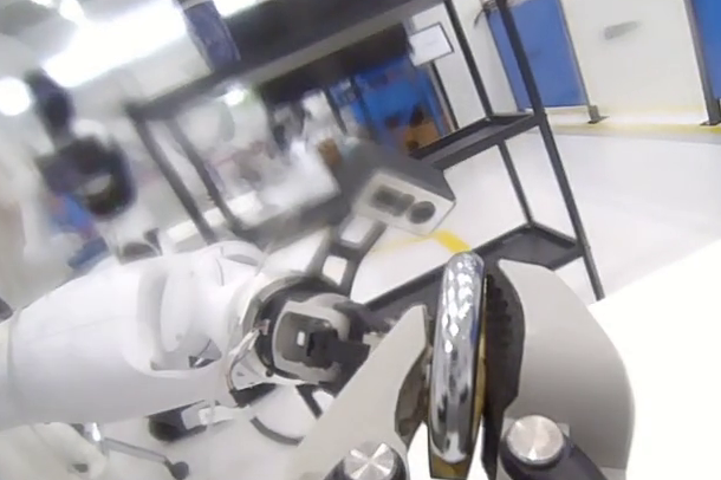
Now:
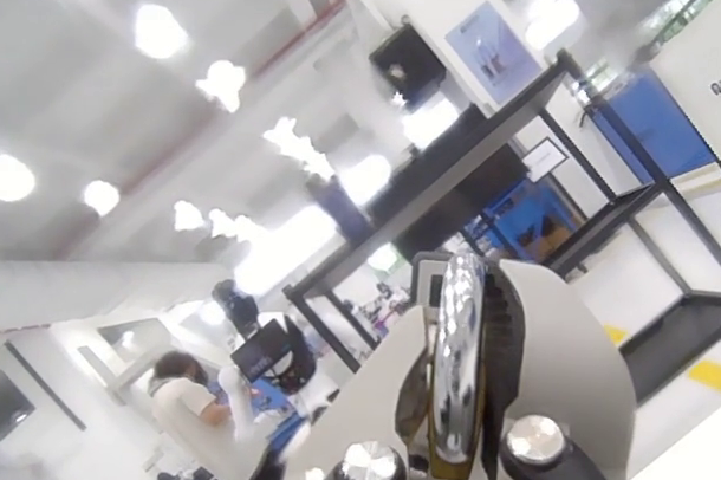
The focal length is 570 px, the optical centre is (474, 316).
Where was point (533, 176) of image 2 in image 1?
[415, 59]
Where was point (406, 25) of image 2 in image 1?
out of view
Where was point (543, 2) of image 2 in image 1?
out of view
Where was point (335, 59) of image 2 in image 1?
out of view
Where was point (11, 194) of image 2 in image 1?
out of view
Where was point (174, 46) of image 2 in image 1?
out of view
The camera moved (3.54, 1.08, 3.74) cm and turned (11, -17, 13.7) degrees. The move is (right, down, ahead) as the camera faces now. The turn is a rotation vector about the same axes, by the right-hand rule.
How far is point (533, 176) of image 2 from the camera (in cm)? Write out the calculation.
Same point in image 1: (415, 59)
Lens distortion: small
Corrected for the turn = (415, 59) rotated by (-11, 17, -13.7) degrees = (539, 181)
Shift in x = 539 - 533 = 6 px, too small to triangulate
Estimated depth ~ 415.1 cm
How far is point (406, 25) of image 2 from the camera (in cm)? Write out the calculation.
Same point in image 1: out of view, so can't triangulate
Estimated depth ~ 415.8 cm
